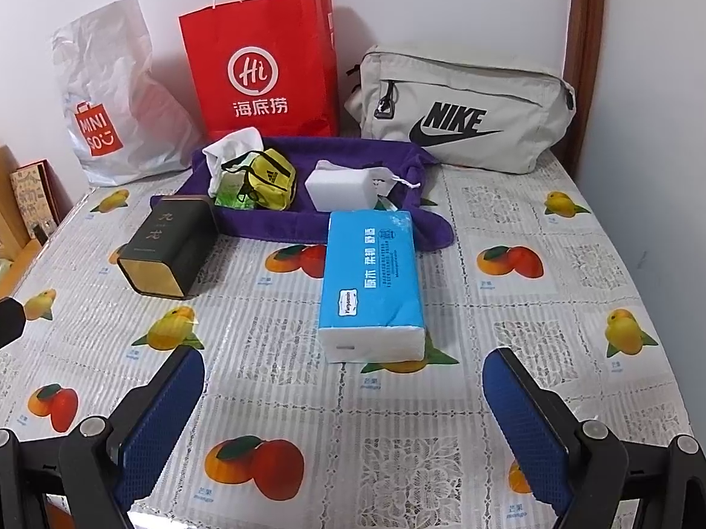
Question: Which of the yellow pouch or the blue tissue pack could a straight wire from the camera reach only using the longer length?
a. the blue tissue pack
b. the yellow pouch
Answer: b.

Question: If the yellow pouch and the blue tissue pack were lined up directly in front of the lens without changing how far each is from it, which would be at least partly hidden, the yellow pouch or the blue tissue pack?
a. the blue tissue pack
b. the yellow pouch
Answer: b.

